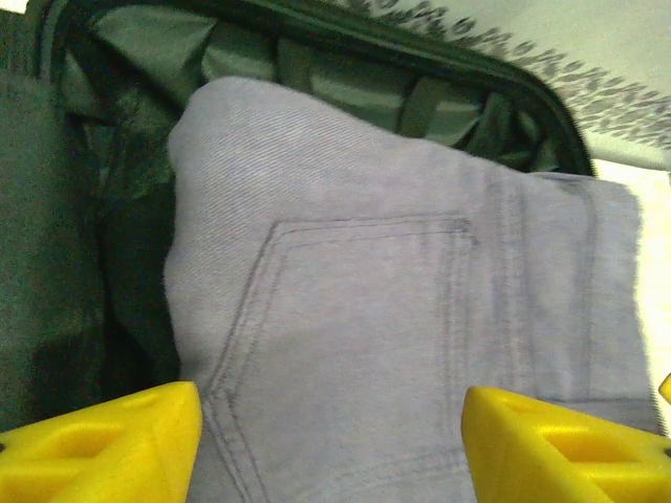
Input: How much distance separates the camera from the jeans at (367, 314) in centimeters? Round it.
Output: 20 centimeters
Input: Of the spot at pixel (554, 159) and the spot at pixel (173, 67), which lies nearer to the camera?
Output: The spot at pixel (173, 67)
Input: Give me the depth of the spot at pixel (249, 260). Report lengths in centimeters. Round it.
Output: 16 centimeters
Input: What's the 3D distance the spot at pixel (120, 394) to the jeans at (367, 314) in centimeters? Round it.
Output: 11 centimeters
